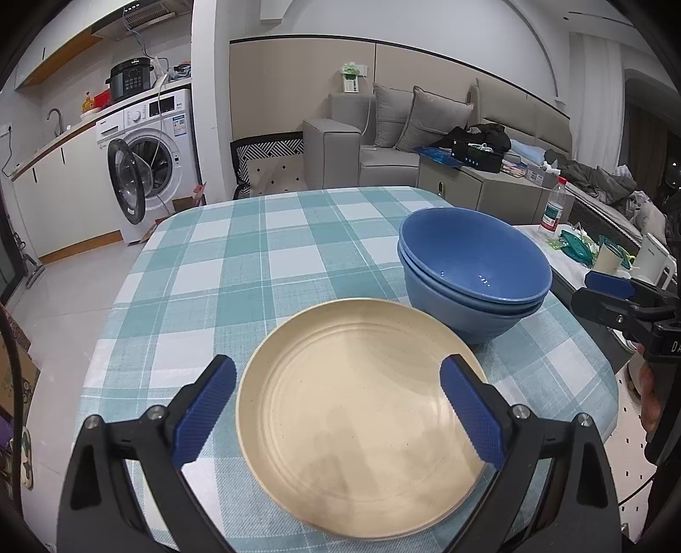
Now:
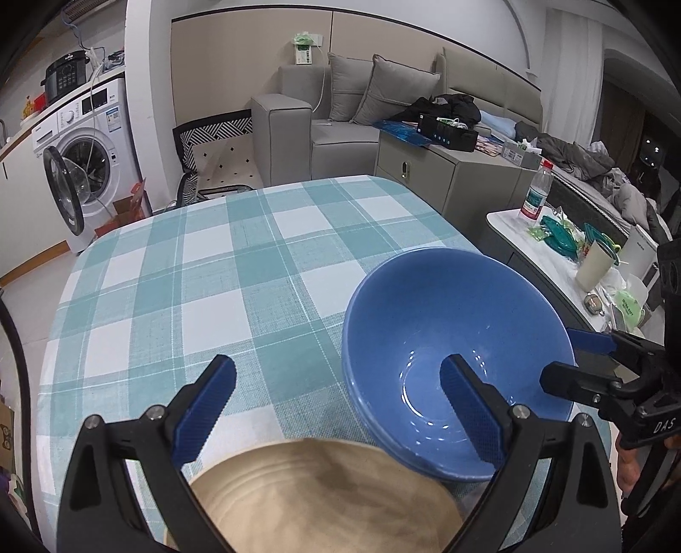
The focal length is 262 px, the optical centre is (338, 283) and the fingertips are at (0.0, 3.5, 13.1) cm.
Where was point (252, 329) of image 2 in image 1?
[326, 266]
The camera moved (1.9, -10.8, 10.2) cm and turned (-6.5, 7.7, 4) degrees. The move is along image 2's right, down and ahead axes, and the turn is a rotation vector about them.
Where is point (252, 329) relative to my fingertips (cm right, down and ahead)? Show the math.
In image 1: (326, 266)
Lens distortion: small
With the camera's turn undone = (326, 266) rotated by (6.5, -7.7, -4) degrees = (288, 237)
Disparity in y = 237 − 329 = -92 px
Pixels from centre = 237 − 283 = -46 px
Depth = (focal length × move down − pixels from centre × move ahead) / disparity = (262 × (-10.8) − (-46) × 10.2) / (-92) = (-2829.6 − (-469.2)) / (-92) = -2360.4 / (-92) = 25.7 cm
Right of the camera ≈ -8.9 cm
Down from the camera ≈ 4.8 cm
From the fingertips = (right, down, depth) − fingertips = (-8.9, 4.8, 25.7) − (0.0, 3.5, 13.1) = (-8.9, 1.3, 12.6) cm
Would the fingertips close on that exact spot? no
